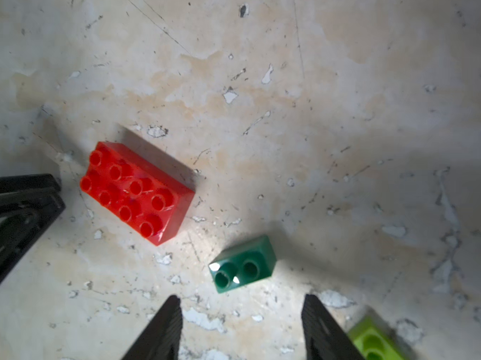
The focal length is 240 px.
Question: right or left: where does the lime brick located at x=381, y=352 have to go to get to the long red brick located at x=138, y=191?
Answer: left

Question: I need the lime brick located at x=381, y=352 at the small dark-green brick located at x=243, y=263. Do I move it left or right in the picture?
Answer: left

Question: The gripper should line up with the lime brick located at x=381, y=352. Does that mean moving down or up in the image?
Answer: down

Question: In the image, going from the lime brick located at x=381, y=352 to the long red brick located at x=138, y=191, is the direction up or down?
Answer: up

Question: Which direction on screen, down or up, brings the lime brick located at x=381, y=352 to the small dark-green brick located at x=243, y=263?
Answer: up

